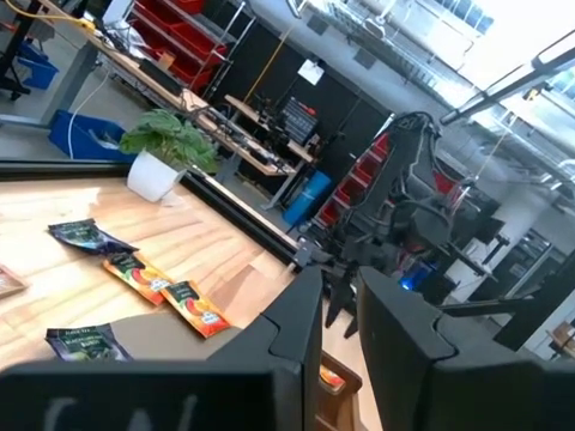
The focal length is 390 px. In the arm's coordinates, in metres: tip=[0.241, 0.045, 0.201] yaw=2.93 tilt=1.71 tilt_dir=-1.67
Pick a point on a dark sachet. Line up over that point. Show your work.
Dark sachet: at (88, 343)
Spot straight below the gripper: below the picture
Error right in the picture ~ -0.077 m
Error up in the picture ~ 0.172 m
Picture right, in the arm's axes = (cos(yaw), sin(yaw)) = (cos(2.93), sin(2.93)) = (-0.978, 0.210)
Picture up, in the arm's axes = (-sin(yaw), cos(yaw)) = (-0.210, -0.978)
Move = error right * picture right + error up * picture up = -0.077 * (-0.978, 0.210) + 0.172 * (-0.210, -0.978) = (0.039, -0.184) m
Target = tip + move = (0.241, 0.045) + (0.039, -0.184) = (0.280, -0.139) m
Length of the move = sqrt(0.039**2 + (-0.184)**2) = 0.188 m
Lined up to begin with (within 0.02 m)? 0.188 >= 0.02, so no
